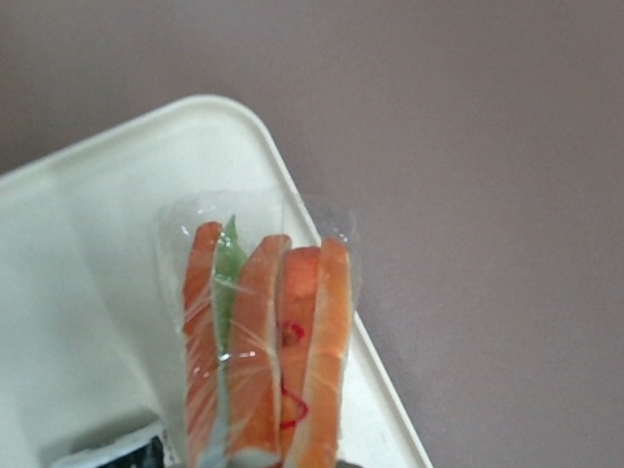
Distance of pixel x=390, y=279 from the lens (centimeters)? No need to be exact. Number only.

28

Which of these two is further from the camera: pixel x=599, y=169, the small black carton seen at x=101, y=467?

pixel x=599, y=169

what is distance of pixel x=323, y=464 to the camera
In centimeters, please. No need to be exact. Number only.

10

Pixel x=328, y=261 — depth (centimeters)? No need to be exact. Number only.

13

